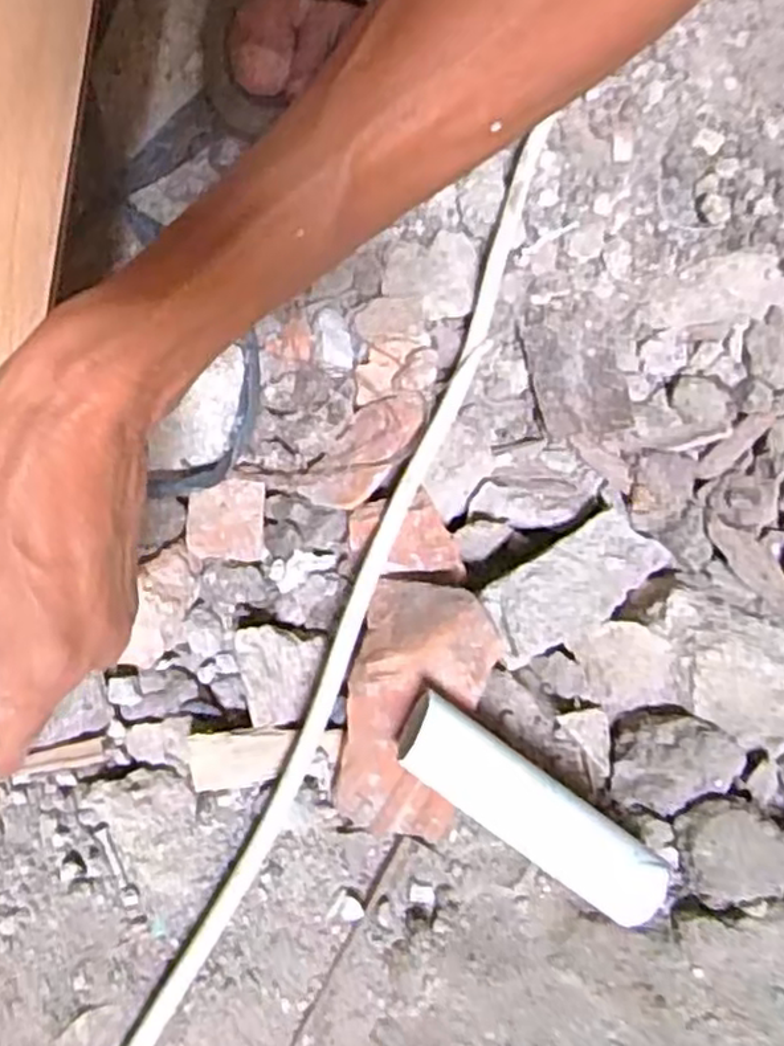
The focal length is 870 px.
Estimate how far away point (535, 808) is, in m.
0.342
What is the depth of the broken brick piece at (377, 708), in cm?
37.8
